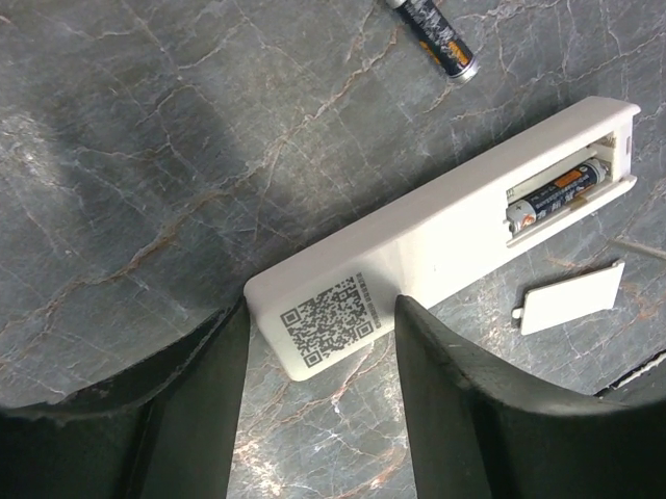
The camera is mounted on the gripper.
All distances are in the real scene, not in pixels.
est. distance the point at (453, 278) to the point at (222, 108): 3.6 inches.
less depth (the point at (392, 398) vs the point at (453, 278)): The point at (453, 278).
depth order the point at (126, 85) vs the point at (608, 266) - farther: The point at (608, 266).
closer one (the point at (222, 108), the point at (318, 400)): The point at (222, 108).
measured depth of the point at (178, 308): 5.6 inches.
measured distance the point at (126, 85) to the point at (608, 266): 8.8 inches.
